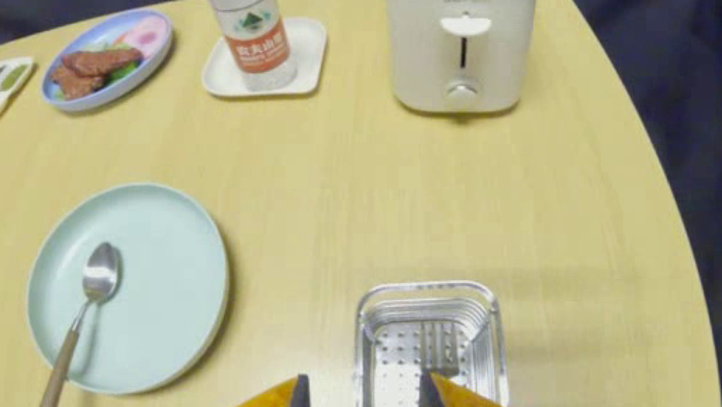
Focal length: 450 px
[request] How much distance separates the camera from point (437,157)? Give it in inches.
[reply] 15.9 inches.
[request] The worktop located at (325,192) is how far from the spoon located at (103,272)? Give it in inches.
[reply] 8.7 inches.
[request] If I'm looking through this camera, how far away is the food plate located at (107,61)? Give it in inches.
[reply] 19.6 inches.
